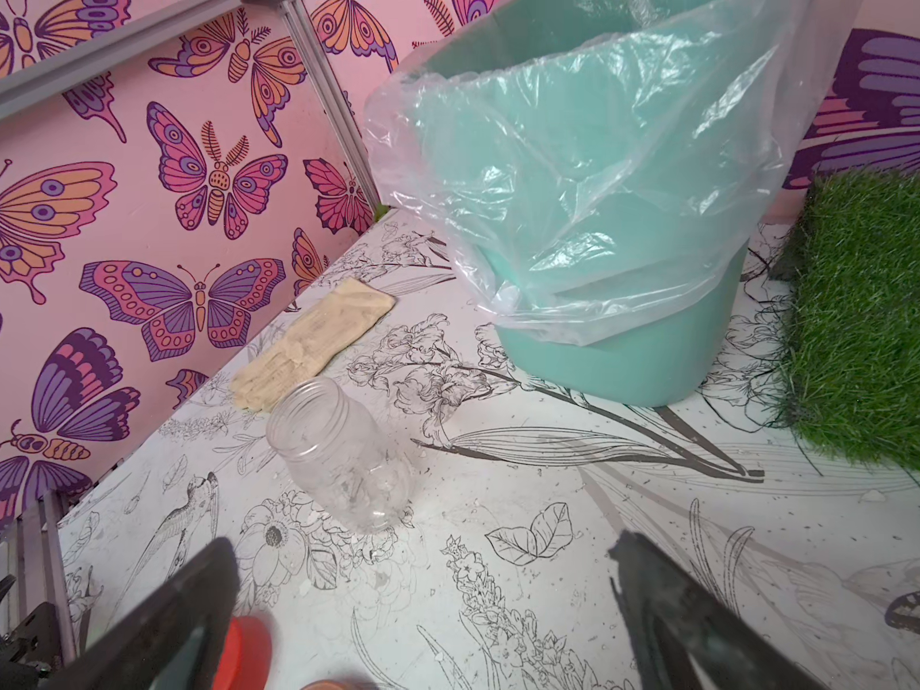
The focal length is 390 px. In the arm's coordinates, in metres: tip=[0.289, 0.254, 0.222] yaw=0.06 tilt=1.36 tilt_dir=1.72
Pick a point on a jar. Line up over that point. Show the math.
Jar: pixel (352, 468)
Spot straight below the gripper: below the picture
Offset right in the picture ≈ -0.108 m
Offset up in the picture ≈ 0.122 m
Picture right, in the arm's axes = (cos(yaw), sin(yaw)) = (cos(0.06), sin(0.06)) = (0.998, 0.060)
Picture up, in the arm's axes = (-sin(yaw), cos(yaw)) = (-0.060, 0.998)
Move = offset right * picture right + offset up * picture up = -0.108 * (0.998, 0.060) + 0.122 * (-0.060, 0.998) = (-0.115, 0.115) m
Target = tip + move = (0.289, 0.254) + (-0.115, 0.115) = (0.174, 0.369) m
Distance to move = sqrt((-0.115)^2 + 0.115^2) = 0.163 m
Lined up before the move (within 0.02 m)? 0.163 >= 0.02, so no
